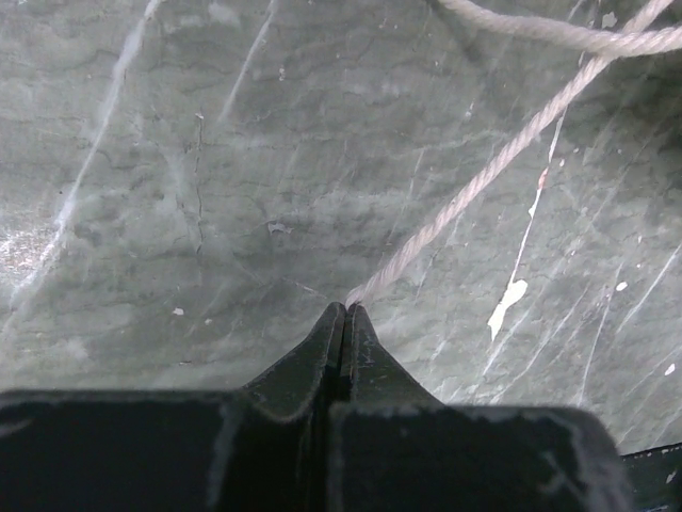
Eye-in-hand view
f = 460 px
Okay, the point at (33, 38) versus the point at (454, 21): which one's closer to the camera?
the point at (33, 38)
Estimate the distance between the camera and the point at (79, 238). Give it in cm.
approximately 14.7 cm
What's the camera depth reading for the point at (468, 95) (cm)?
approximately 17.6 cm
